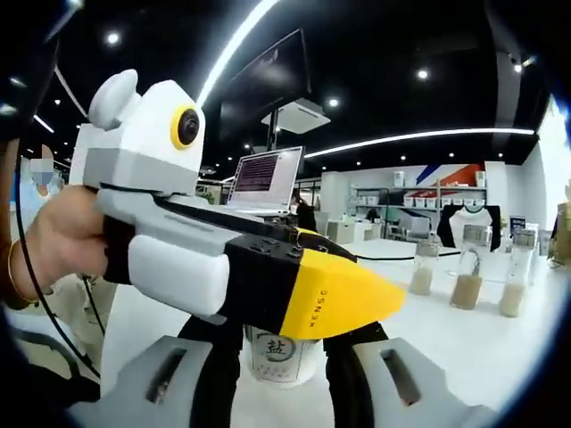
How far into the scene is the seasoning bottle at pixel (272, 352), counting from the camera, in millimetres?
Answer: 76
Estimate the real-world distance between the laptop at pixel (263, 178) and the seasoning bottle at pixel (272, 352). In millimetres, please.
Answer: 696
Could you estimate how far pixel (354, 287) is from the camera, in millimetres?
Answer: 50
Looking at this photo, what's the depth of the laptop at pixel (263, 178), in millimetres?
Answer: 737
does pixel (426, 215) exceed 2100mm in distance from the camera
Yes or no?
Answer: yes
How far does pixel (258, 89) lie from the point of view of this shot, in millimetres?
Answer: 657
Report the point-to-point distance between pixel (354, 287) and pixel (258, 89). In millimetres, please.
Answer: 819
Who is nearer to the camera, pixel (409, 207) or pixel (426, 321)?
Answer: pixel (426, 321)
